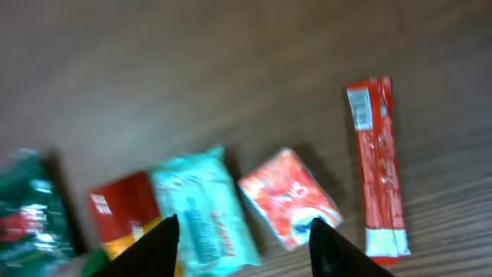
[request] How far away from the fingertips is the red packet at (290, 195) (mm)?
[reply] 116 millimetres
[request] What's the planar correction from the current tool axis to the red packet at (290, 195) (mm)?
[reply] 38 millimetres to the right, 57 millimetres down
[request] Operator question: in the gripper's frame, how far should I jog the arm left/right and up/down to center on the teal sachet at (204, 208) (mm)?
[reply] 36 millimetres to the left, 80 millimetres down
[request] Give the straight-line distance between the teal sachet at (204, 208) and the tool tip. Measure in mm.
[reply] 137 millimetres
